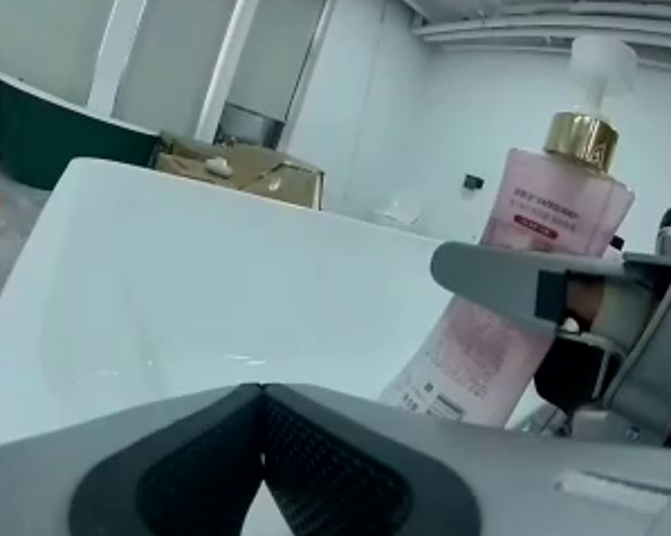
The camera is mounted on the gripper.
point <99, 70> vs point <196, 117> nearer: point <99, 70>
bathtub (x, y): <198, 283>
